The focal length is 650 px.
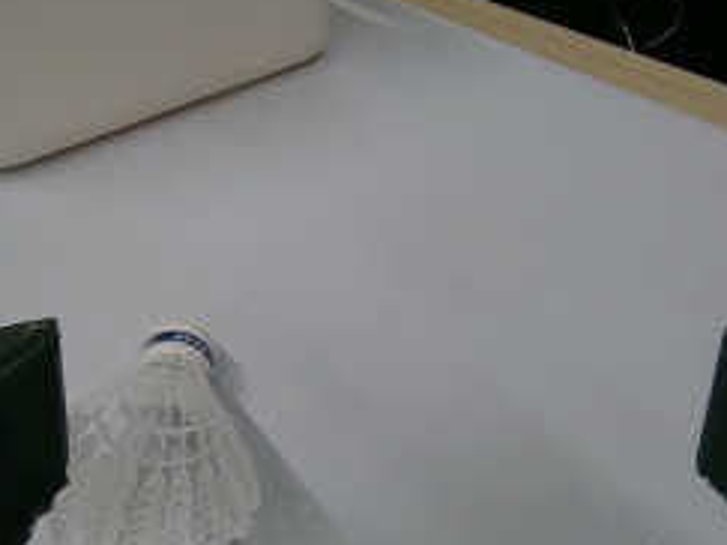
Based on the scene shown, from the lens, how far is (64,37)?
30.6 cm

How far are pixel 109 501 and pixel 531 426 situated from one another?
0.139 metres

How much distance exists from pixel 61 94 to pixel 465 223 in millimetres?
211

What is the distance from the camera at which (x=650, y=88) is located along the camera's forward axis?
0.398m

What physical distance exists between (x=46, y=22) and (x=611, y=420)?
0.295 metres

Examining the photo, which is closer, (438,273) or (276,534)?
(276,534)

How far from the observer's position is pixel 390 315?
25.8cm

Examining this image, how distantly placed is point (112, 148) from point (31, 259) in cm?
9.3

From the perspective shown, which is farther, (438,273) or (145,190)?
(145,190)

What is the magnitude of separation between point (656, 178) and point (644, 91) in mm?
94

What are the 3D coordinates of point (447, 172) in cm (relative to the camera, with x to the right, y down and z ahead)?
(4.1, -5.0, 33.0)

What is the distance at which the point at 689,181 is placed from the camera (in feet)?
1.061

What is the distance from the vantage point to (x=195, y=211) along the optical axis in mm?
308

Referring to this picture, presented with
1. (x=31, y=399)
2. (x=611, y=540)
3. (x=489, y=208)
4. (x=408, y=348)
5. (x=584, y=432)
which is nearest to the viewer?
(x=31, y=399)

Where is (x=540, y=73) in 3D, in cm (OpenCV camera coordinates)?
(10.6, -12.0, 40.5)

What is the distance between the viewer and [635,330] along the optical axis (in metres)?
0.251

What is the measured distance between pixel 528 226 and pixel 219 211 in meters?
0.143

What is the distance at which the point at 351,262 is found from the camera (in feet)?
0.923

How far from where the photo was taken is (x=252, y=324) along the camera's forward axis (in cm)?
25.4

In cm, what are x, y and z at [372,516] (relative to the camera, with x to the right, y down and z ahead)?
(0.2, 7.4, 19.7)

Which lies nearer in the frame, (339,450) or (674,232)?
(339,450)

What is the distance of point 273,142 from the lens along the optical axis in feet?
1.156

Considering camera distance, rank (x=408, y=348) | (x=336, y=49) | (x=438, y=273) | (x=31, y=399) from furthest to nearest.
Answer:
(x=336, y=49) > (x=438, y=273) > (x=408, y=348) > (x=31, y=399)
